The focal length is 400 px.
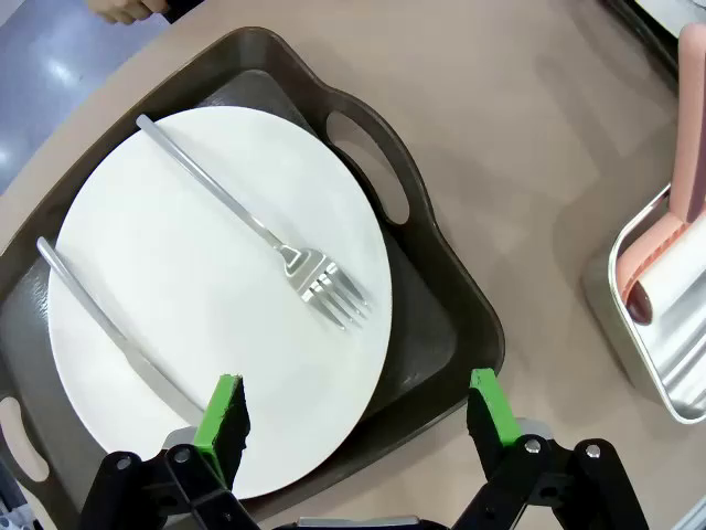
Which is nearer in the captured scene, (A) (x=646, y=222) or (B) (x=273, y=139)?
(A) (x=646, y=222)

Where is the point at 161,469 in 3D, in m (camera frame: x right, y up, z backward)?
(-0.054, -0.056, -0.095)

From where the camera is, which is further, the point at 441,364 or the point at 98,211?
the point at 98,211

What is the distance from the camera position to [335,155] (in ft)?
0.833

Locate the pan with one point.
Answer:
(651, 363)

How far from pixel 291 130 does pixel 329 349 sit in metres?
0.133

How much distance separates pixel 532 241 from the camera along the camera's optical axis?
0.768 feet

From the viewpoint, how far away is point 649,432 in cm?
20.9

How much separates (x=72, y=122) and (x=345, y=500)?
1.279 ft

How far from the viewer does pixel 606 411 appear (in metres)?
0.216

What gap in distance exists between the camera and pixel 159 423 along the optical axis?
233 mm

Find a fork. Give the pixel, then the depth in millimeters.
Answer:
[255,225], 233 millimeters

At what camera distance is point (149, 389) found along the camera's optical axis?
9.35 inches

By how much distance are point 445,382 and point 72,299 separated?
0.877 ft

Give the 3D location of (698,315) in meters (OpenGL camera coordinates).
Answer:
(0.251, -0.032, -0.211)

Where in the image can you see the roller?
[688, 109]

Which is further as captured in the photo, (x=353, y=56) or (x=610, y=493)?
(x=353, y=56)

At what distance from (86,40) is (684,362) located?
2077mm

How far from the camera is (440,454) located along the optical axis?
0.227 meters

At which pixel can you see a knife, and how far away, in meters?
[109,330], 0.241 meters

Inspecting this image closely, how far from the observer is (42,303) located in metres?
0.268
